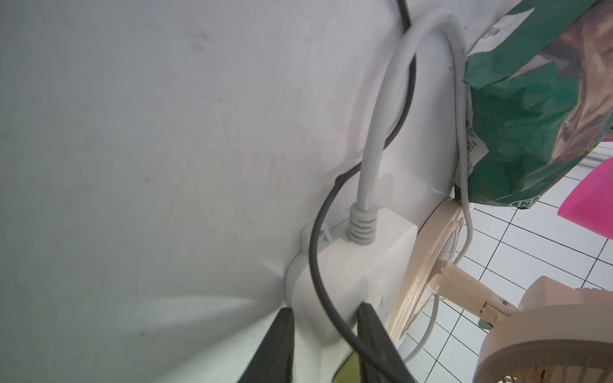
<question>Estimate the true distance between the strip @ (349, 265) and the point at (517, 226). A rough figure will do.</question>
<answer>Around 70 cm.</answer>
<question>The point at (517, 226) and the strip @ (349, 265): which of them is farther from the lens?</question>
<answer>The point at (517, 226) is more distant.</answer>
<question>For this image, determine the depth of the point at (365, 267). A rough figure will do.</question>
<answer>Close to 8 cm.</answer>
